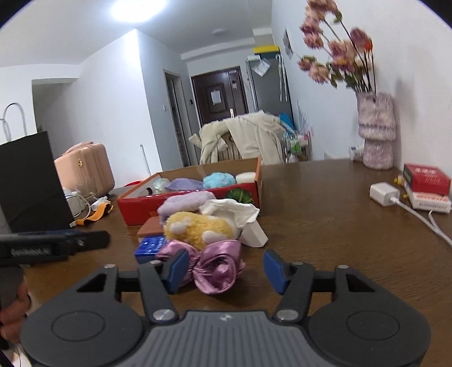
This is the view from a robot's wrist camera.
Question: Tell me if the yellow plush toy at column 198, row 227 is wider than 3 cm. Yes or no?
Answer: yes

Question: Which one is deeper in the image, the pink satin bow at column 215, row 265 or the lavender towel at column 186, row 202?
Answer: My answer is the lavender towel.

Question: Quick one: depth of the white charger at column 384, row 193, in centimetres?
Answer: I'd estimate 31.5 cm.

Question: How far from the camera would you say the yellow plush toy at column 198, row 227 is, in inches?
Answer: It's roughly 11.0 in from the lens.

